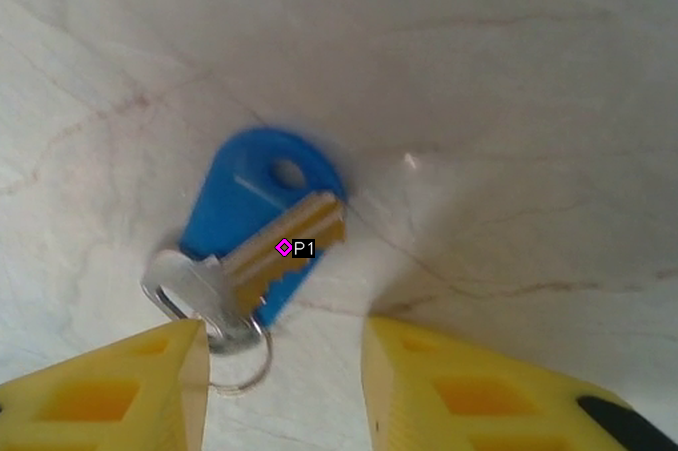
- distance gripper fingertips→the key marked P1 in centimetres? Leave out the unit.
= 2.3
